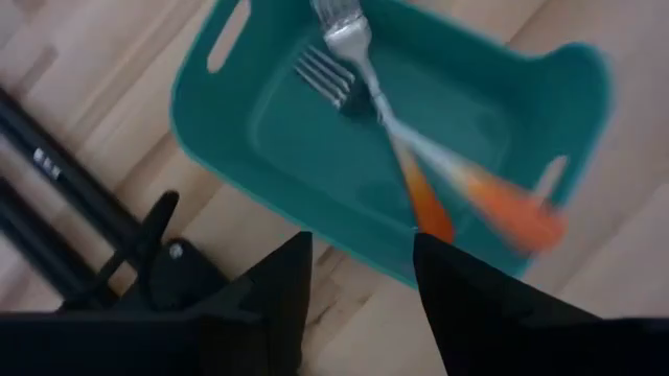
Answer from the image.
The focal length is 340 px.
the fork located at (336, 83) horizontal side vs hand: left
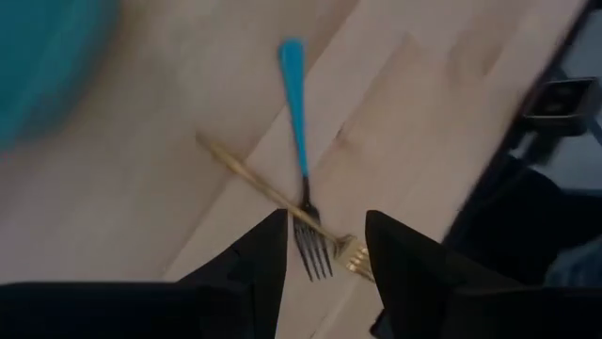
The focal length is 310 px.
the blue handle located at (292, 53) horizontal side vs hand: left
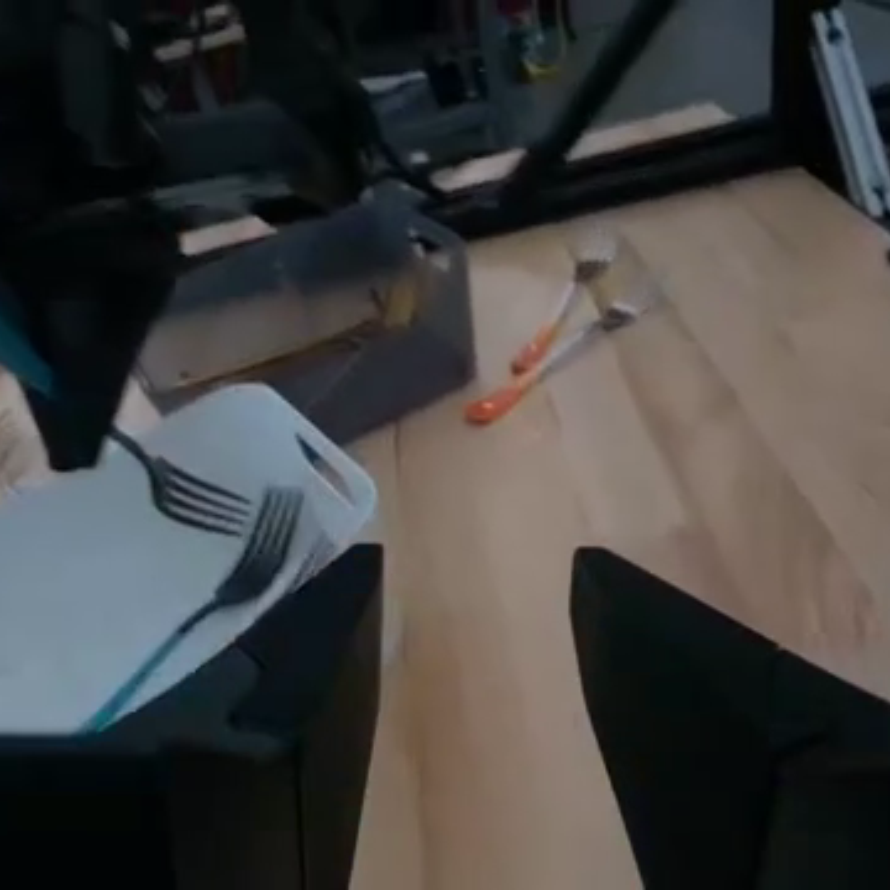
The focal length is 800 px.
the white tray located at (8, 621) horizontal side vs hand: left
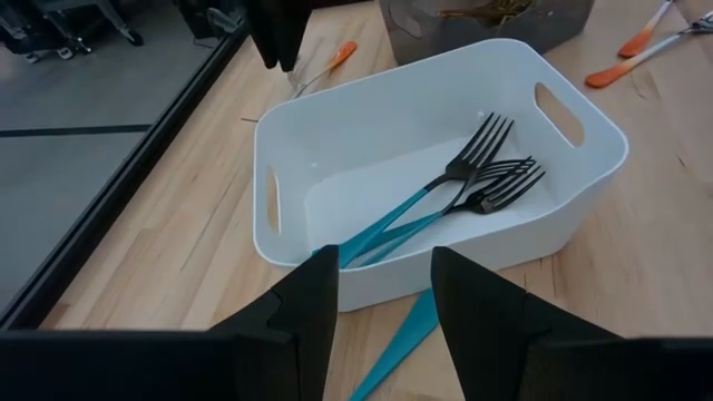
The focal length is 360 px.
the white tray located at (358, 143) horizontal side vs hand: left
